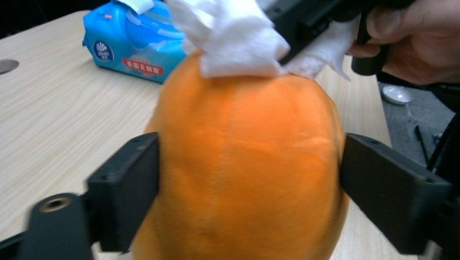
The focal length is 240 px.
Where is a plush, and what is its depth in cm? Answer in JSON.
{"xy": [251, 203], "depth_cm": 8.5}
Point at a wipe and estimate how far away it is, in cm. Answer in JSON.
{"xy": [227, 26], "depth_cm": 7.9}
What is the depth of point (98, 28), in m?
0.294
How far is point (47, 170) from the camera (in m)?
0.209
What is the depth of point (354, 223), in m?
0.185
